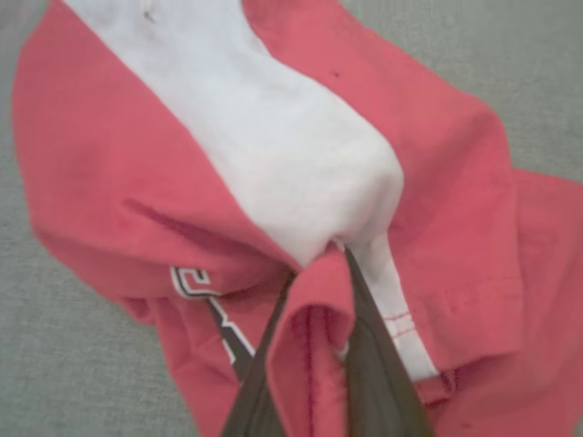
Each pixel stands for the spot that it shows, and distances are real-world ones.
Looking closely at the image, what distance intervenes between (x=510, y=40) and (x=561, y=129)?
0.207ft

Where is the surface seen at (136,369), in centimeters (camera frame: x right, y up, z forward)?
(-5.7, -5.6, 11.1)

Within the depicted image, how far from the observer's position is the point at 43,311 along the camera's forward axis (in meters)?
0.124

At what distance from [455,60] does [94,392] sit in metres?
0.220

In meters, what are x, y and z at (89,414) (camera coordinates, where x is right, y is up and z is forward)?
(-0.073, -0.071, 0.108)

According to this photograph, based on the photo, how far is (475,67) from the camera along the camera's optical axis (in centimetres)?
14.7

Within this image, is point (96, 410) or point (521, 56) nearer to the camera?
point (96, 410)

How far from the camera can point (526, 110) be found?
5.28 inches

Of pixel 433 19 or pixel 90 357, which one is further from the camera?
pixel 433 19

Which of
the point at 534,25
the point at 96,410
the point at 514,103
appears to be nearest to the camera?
the point at 96,410

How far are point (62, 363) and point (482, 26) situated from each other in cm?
26.0

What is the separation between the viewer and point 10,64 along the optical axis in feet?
0.593

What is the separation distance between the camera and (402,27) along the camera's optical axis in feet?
0.529

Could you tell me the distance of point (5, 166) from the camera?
0.152m

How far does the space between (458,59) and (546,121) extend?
0.179ft

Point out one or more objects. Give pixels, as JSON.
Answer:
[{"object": "red garment", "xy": [118, 182]}]

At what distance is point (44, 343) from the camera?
119mm

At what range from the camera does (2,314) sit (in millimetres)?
126
